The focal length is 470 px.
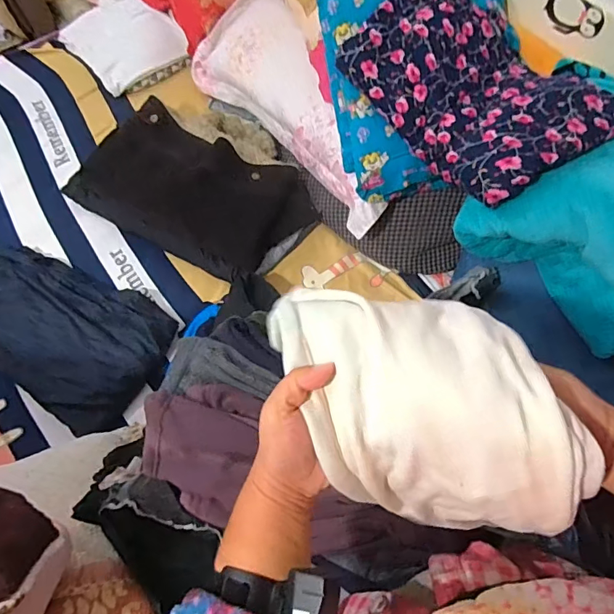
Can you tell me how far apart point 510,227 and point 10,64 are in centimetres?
159.1

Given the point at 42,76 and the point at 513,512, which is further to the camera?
the point at 42,76

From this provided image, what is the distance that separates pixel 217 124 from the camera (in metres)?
1.29

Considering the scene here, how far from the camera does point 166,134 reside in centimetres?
119.5

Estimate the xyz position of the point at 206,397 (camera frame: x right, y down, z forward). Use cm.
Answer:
(-14.4, 13.2, 67.3)

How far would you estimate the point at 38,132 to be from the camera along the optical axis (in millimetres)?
1389

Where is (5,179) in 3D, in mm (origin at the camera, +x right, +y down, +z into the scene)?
(-833, -352, 1324)

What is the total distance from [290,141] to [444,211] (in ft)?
1.39

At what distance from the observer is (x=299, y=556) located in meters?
0.35

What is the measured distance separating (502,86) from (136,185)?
2.852 ft

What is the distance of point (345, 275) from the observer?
3.718 ft

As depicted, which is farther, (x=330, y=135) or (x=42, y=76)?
(x=42, y=76)

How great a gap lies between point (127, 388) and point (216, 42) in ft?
3.16

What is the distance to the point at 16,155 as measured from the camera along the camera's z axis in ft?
4.44

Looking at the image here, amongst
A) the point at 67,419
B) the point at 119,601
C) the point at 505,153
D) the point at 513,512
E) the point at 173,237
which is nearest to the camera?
the point at 513,512

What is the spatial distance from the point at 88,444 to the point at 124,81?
3.585ft

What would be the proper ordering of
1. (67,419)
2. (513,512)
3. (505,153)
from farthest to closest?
(67,419)
(505,153)
(513,512)

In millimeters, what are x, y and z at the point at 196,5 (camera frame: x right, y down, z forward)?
(-302, -825, 1312)

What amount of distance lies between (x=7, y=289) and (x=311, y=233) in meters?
0.71

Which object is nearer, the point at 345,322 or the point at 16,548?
the point at 345,322

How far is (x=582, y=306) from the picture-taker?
0.88m

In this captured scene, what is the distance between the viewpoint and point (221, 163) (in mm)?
1112

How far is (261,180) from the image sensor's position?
1124mm
